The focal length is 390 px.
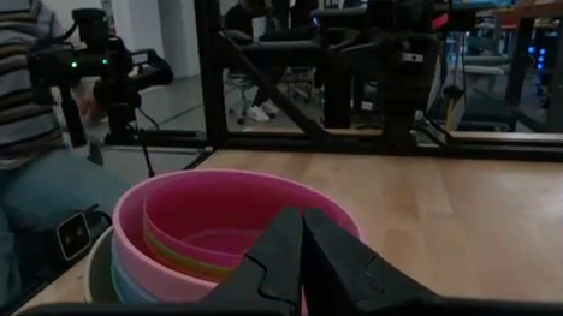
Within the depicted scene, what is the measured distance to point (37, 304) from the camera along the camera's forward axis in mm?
355

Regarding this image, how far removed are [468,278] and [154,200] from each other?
1.028 ft

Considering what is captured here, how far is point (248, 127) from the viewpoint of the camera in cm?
85.5

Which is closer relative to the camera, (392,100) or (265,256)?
(265,256)

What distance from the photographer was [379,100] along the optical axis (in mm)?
723

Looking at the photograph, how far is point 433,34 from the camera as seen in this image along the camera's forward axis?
1.967 feet

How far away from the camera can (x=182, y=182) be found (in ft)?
0.910

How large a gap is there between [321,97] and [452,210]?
62.2cm

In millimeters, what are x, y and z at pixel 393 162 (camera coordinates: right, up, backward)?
(198, -9, -707)

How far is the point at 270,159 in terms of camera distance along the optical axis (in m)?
0.747

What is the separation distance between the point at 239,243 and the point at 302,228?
0.651ft

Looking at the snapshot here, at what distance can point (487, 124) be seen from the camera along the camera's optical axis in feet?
6.742

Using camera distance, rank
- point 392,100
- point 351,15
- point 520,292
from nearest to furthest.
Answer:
1. point 520,292
2. point 392,100
3. point 351,15

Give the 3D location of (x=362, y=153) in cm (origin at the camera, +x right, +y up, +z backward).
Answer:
(15.4, 0.9, -76.2)

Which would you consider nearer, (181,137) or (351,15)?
(181,137)

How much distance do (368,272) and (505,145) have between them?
0.812 metres

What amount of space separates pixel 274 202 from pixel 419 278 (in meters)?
0.197

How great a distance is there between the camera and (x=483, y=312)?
0.119 ft

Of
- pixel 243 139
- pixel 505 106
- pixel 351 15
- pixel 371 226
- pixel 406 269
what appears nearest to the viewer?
pixel 406 269

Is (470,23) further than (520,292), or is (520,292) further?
(470,23)

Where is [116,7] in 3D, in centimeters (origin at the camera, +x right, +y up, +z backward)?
(-211.3, 191.7, -483.3)

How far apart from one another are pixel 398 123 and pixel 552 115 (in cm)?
164.5

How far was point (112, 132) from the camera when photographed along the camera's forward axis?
862 mm
